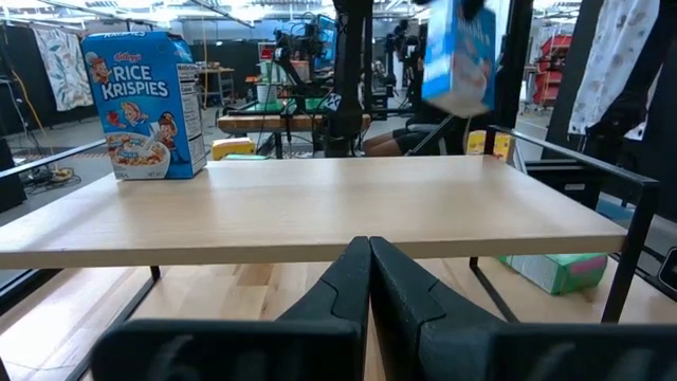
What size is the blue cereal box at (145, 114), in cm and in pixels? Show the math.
Physical size: about 12.4 cm
Opposite edges: (135, 31), (153, 177)
Size in pixels = sqrt((153 - 135)^2 + (177 - 31)^2) = 147 px
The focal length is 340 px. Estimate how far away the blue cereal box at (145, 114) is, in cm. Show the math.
Distance from the camera = focal length * physical size / size in pixels = 340 * 12.4 / 147 = 28.7 cm
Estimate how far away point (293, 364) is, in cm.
3.6
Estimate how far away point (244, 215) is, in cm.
23.7
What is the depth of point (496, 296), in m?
0.362
